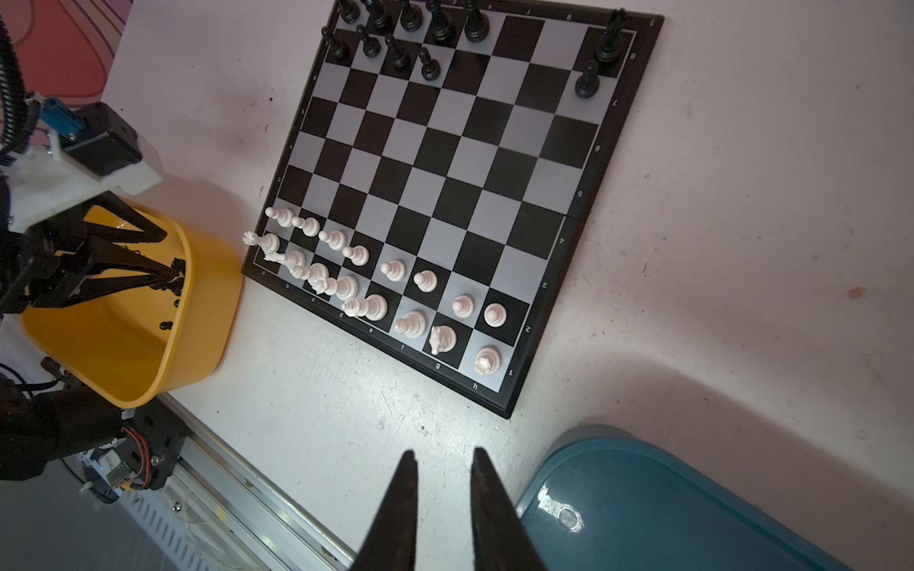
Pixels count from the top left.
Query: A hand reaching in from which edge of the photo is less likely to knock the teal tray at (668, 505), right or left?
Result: left
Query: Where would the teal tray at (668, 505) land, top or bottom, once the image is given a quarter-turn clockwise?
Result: bottom
